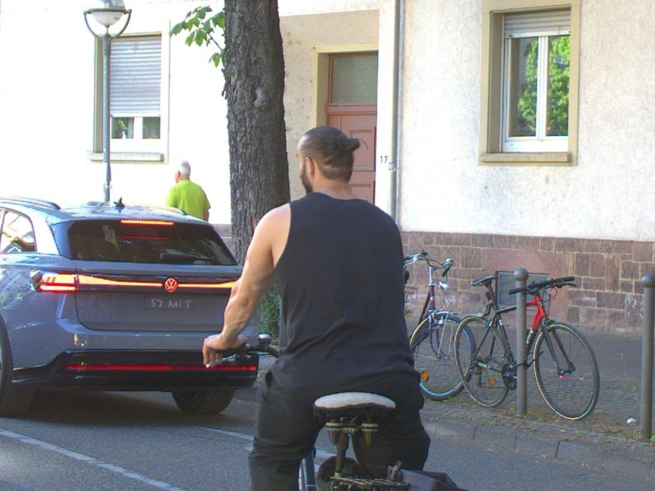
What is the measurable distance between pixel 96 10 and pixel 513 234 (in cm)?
781

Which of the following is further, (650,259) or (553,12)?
(553,12)

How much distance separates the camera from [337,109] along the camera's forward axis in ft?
83.6

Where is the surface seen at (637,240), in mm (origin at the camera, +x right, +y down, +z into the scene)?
(3140, -55, 20977)

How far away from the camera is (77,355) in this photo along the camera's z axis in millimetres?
13854

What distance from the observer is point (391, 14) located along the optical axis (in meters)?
24.1

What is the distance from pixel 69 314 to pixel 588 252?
8.87 metres

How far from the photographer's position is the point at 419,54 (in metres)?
23.6

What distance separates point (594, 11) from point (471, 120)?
217cm

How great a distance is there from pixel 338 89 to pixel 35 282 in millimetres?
11738

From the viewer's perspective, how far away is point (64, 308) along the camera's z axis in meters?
13.8

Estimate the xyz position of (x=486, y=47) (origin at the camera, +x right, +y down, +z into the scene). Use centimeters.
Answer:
(175, -218, 2283)

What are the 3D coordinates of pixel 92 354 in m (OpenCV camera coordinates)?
(-1.54, 0.71, 13.60)

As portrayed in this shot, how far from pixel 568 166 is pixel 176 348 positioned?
879 cm

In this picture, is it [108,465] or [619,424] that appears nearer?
[108,465]

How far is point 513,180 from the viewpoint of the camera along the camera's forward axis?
885 inches

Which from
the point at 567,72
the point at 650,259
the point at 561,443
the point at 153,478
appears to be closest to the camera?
the point at 153,478

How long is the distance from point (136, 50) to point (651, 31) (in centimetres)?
866

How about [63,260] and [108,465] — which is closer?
[108,465]

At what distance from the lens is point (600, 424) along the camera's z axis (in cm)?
1397

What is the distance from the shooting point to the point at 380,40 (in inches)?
973

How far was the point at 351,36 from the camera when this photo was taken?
2493 centimetres

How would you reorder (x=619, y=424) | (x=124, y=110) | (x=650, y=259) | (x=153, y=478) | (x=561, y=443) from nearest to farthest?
(x=153, y=478), (x=561, y=443), (x=619, y=424), (x=650, y=259), (x=124, y=110)
